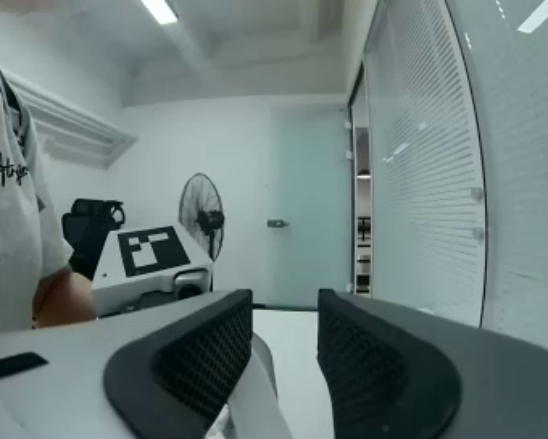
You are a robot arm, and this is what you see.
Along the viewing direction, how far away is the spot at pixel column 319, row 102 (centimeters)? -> 241.5 cm
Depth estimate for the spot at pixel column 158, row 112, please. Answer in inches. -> 107.1 in
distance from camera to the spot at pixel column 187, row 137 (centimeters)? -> 264.9 cm
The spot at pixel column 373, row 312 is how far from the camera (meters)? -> 0.083 m
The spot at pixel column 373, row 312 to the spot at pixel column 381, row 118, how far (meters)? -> 1.457 m
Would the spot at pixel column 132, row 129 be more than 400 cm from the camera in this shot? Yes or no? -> no
